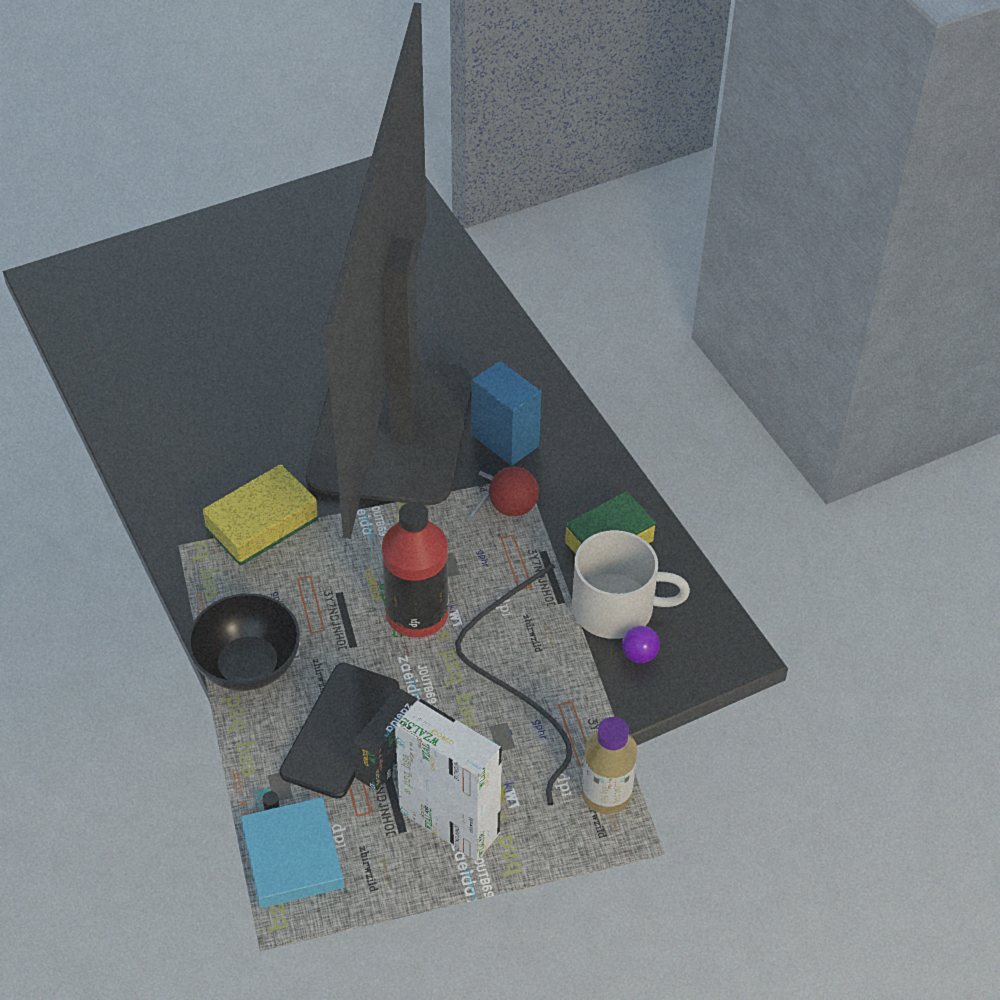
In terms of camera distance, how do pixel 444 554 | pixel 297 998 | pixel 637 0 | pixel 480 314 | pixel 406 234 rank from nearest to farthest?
pixel 444 554
pixel 406 234
pixel 480 314
pixel 297 998
pixel 637 0

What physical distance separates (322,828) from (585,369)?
179.4cm

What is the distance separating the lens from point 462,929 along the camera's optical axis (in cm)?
272.8

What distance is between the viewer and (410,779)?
1777 mm

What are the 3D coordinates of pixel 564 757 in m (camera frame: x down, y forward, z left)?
(0.265, 1.886, -0.066)

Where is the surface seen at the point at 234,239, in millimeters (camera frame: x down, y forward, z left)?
(-339, 2390, 346)

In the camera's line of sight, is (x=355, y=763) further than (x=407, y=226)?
No

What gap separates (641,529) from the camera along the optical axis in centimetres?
204.1

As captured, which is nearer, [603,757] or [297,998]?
[603,757]

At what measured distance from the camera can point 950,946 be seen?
272.0cm

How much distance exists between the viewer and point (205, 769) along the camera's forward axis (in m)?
2.899

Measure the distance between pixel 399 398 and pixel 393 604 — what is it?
0.872 ft

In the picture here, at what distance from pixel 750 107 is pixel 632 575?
4.126 feet

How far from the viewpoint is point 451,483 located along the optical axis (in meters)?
2.111

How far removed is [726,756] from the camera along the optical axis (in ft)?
9.602

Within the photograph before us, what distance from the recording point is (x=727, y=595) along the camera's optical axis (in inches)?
79.79

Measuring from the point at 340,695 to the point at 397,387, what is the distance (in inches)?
14.54
